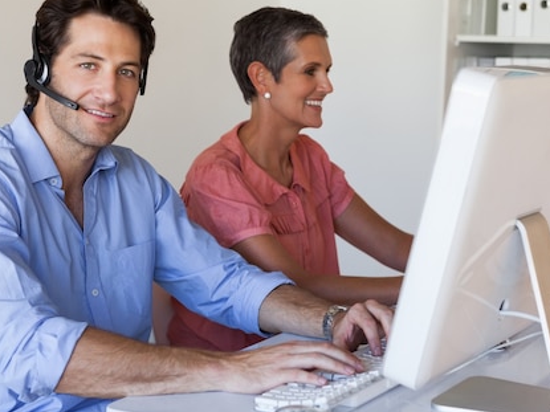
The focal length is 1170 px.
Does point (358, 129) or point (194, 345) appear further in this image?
point (358, 129)

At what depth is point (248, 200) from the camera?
7.83ft

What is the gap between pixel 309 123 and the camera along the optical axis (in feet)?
8.70

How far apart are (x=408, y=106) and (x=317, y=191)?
4.88ft

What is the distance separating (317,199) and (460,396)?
48.1 inches

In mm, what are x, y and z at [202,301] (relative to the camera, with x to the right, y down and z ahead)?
(-132, 173, 2123)

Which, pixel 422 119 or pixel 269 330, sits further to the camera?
pixel 422 119

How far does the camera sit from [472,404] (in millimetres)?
1478

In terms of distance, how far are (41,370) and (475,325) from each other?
0.62 metres

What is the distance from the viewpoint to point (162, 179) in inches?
85.5

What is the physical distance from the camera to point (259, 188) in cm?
249

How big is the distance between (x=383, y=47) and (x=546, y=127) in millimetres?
2804

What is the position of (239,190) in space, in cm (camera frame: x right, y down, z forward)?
(-7, -3, 239)

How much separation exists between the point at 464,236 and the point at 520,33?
7.88 ft

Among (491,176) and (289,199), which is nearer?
(491,176)

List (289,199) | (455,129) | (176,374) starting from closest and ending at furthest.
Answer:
(455,129) → (176,374) → (289,199)

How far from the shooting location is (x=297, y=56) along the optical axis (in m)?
2.64

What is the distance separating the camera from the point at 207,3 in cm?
385

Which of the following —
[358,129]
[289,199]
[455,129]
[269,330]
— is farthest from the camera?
[358,129]

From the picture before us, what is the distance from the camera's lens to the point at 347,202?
9.01 feet

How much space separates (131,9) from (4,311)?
0.59 m

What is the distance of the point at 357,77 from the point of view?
4.18 m

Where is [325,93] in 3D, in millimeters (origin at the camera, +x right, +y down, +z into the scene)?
(116, -259, 2685)
